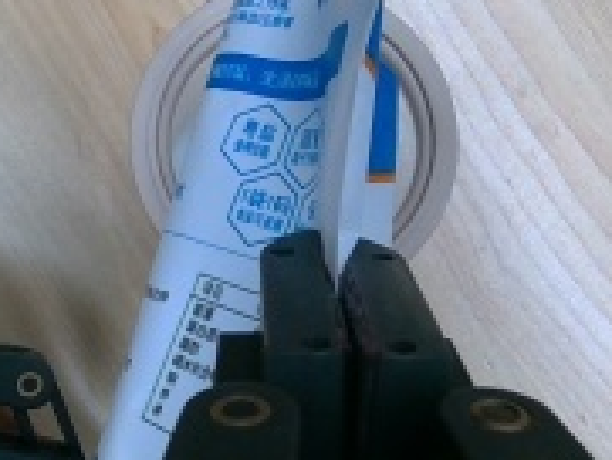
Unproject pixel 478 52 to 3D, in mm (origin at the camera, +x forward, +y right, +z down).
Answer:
(282, 64, -66)

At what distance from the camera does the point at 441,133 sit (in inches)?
7.17

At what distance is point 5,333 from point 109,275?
0.04m

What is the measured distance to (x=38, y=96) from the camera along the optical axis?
26.2 centimetres

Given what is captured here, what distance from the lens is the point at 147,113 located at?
0.570 ft

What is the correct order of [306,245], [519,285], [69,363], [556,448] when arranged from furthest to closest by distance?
[519,285]
[69,363]
[306,245]
[556,448]

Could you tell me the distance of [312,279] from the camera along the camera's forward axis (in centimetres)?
10.0

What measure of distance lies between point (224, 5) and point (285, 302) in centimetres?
10.7

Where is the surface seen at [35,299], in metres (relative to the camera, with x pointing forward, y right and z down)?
(0.256, -0.097, 0.025)

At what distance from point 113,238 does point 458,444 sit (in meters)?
0.21

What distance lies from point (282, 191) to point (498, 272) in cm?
15.9

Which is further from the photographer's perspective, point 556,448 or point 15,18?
point 15,18

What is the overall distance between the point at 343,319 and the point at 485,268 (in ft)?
0.63

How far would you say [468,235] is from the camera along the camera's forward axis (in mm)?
276

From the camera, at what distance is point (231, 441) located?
0.220 feet

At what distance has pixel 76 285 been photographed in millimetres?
258

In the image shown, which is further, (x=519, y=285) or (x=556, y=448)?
(x=519, y=285)

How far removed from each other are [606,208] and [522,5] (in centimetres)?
8.3

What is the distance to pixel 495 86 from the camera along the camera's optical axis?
0.923 feet

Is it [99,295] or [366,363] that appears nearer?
[366,363]

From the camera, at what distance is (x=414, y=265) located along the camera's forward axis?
0.894 feet

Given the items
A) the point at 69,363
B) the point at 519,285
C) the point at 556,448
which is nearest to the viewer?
the point at 556,448

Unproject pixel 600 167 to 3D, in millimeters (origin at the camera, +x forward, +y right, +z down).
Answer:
(283, 110, -23)
